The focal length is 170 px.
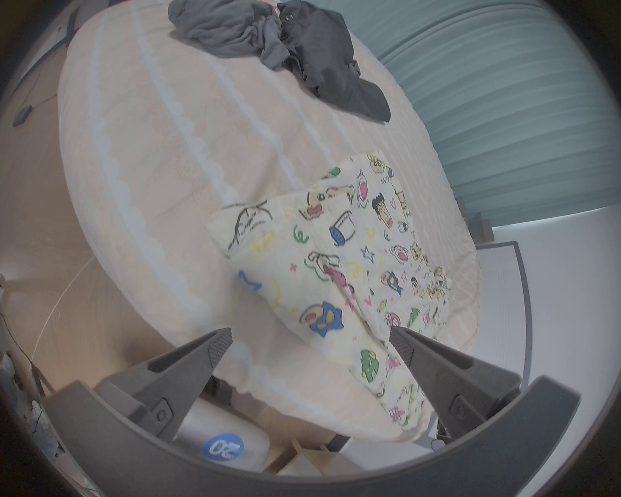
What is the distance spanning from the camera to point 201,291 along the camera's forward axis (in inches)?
4.54

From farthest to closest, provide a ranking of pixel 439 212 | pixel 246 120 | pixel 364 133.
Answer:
pixel 439 212 → pixel 364 133 → pixel 246 120

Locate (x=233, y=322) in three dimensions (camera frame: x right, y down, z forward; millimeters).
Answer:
(-64, 61, 126)

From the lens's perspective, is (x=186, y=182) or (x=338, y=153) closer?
(x=186, y=182)

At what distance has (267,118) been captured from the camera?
16.7cm

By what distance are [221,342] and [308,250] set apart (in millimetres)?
104

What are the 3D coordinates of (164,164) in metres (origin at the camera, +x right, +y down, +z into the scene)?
(-0.122, -0.071, 0.104)

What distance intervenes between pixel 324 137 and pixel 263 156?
113 millimetres

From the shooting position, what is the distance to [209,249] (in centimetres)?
12.2

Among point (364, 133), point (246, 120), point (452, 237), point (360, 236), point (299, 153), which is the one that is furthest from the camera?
point (452, 237)

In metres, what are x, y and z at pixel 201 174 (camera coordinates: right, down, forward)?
(-0.094, -0.064, 0.122)

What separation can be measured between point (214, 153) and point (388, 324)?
316mm

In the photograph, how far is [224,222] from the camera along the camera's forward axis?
0.105m

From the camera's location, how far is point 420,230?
14.86 inches

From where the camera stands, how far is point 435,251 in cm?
44.1

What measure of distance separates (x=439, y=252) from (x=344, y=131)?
0.479 meters

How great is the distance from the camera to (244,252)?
0.112 m

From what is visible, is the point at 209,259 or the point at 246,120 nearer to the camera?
the point at 209,259

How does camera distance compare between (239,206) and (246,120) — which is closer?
(239,206)

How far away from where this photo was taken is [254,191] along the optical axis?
149mm

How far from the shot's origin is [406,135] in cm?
48.0

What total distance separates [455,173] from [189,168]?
5.825 ft

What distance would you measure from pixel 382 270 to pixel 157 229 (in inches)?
10.71
